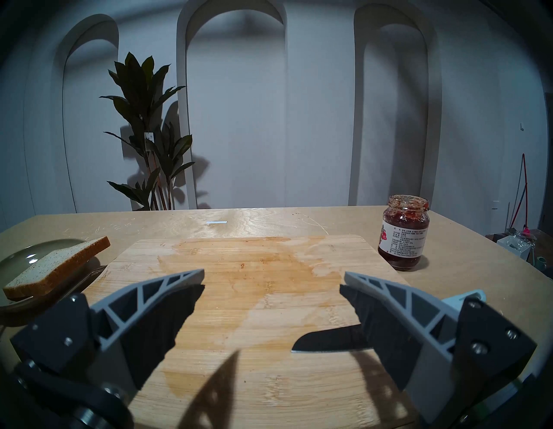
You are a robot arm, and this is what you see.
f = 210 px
Tell me the distance from the viewpoint to point (200, 171).
A) 177 centimetres
B) 90 centimetres
C) 347 centimetres
D) 46 centimetres
Answer: A
Tell me the distance from the viewpoint to the small dark-bladed knife located at (326, 341).
A) 40 centimetres
B) 15 centimetres
C) 24 centimetres
Answer: B
Tell me the distance from the viewpoint to the stained wooden cutting board located at (240, 269).
A) 6 centimetres
B) 24 centimetres
C) 16 centimetres
D) 10 centimetres
Answer: B
